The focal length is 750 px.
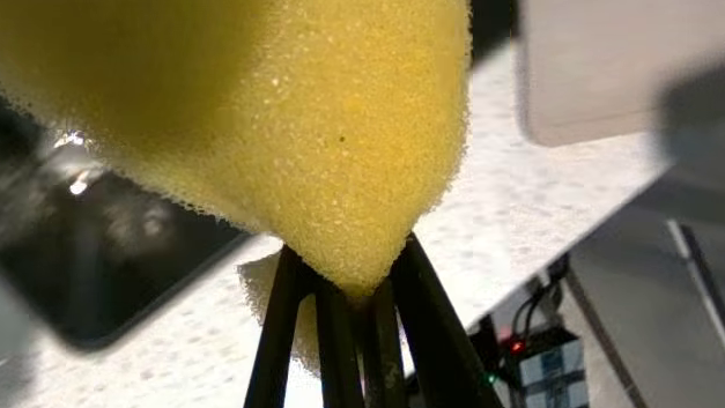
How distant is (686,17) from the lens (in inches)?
14.41

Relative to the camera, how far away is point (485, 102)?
33.3cm

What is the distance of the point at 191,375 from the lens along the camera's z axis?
0.304m

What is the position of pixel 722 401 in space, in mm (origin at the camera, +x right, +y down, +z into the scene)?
(521, 291, 1129)

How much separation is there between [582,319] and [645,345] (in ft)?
0.350

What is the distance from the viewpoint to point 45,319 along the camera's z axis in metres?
0.282

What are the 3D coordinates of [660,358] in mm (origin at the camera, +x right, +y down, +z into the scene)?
(460, 243, 1200)

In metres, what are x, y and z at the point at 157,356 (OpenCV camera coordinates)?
(-0.084, 0.063, 0.298)

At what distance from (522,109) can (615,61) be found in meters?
0.050

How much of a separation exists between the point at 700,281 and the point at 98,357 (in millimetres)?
851

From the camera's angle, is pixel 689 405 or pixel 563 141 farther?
pixel 689 405

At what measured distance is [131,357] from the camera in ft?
0.963

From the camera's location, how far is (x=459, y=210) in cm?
33.9

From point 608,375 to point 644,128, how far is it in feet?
3.527

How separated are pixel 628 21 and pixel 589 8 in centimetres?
2.3

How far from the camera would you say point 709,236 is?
888mm

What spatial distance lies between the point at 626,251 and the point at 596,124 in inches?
30.20

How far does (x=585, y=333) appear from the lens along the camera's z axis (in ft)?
4.222

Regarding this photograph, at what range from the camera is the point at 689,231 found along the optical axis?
0.913m

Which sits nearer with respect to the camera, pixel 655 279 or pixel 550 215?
pixel 550 215
